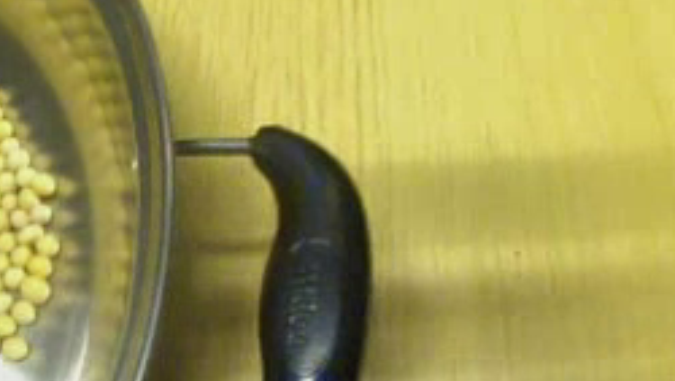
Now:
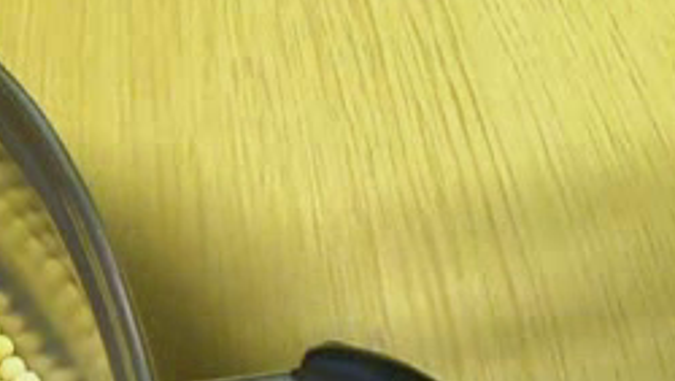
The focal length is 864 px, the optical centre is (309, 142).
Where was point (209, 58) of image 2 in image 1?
out of view
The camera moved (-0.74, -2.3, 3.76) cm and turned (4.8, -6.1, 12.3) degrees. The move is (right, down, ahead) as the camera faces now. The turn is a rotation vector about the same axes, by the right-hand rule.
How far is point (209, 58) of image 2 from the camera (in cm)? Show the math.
Same point in image 1: out of view, so can't triangulate
Depth ≈ 27.2 cm
